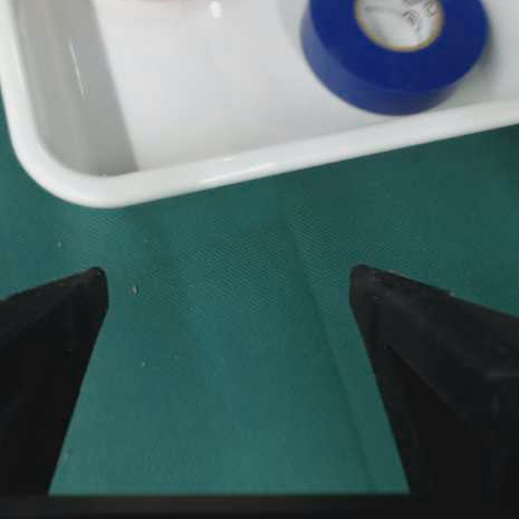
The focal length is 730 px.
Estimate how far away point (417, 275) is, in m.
0.284
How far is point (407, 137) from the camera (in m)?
0.254
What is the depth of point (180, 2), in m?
0.312
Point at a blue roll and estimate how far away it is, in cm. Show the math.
Location: (395, 32)
Opposite edges: (303, 49), (483, 49)
Apparent size = 483 − 303 = 180 px
True size ≈ 7.3 cm
Distance from the camera = focal length × true size / apparent size = 730 × 7.3 / 180 = 29.6 cm
